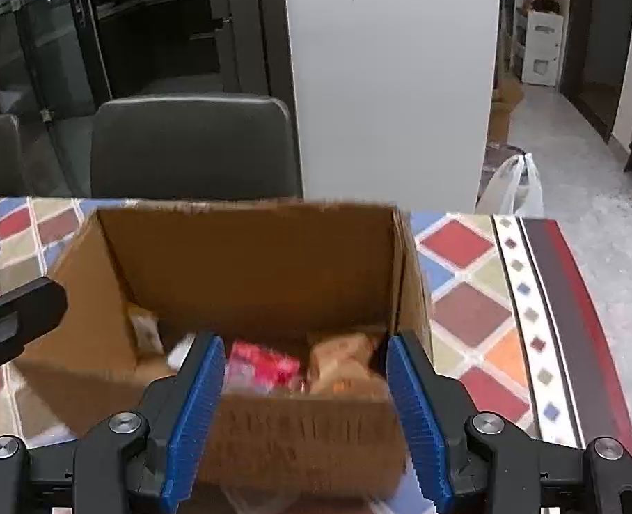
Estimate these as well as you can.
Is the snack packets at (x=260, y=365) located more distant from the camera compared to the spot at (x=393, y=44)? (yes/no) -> No.
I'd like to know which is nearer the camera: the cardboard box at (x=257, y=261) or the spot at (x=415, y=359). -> Weighing the cardboard box at (x=257, y=261) against the spot at (x=415, y=359) for camera distance, the nearer is the spot at (x=415, y=359).
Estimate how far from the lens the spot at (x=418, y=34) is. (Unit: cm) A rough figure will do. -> Along the camera's viewing axis, the spot at (x=418, y=34) is 104 cm out.
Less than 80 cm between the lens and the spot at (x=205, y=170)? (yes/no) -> Yes.
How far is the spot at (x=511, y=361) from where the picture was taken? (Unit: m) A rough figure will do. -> The spot at (x=511, y=361) appears at a camera distance of 0.35 m.
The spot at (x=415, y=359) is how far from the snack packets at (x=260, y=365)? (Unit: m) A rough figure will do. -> The vector from the snack packets at (x=260, y=365) to the spot at (x=415, y=359) has a length of 0.23 m.
